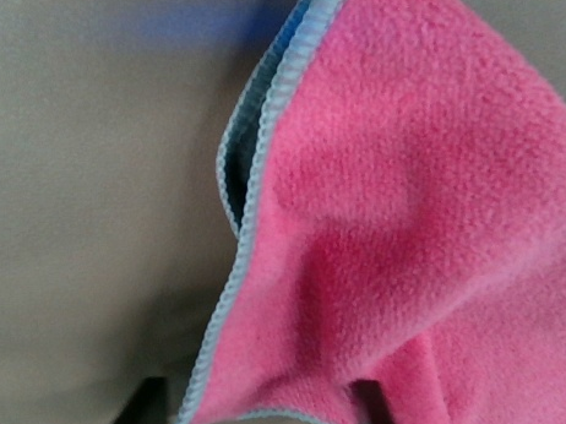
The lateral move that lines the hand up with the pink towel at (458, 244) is 53 mm to the right.
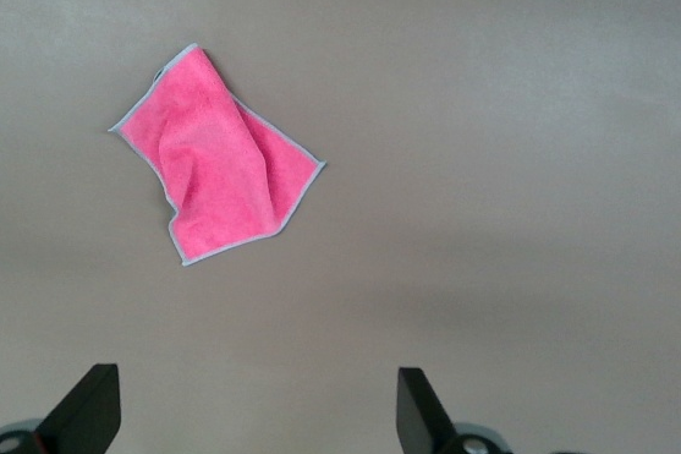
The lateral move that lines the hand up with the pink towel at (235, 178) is 56 mm to the left.
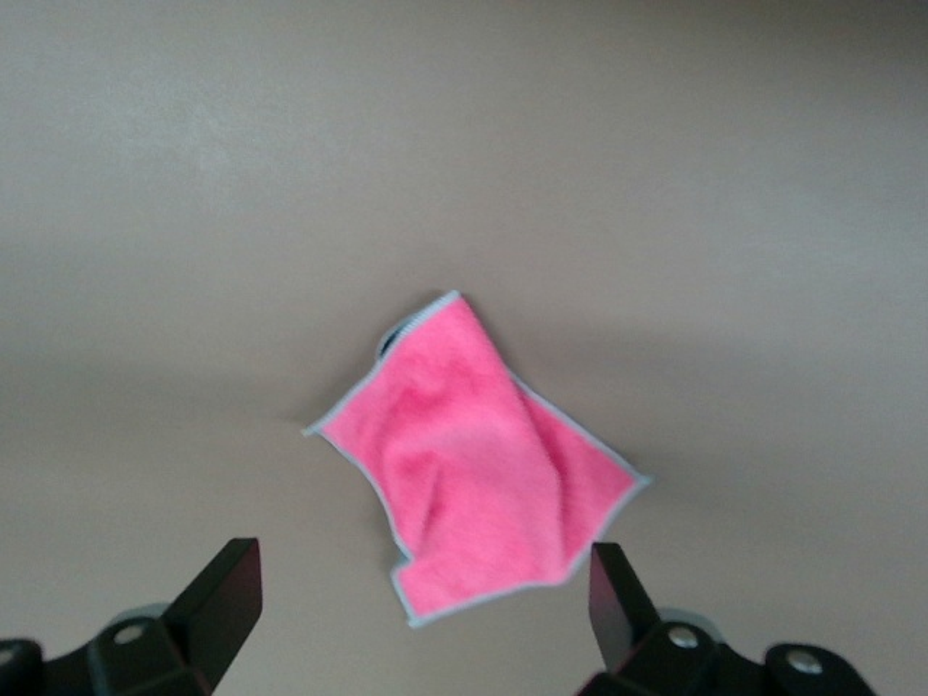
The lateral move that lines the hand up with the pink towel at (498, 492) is 36 mm to the right.
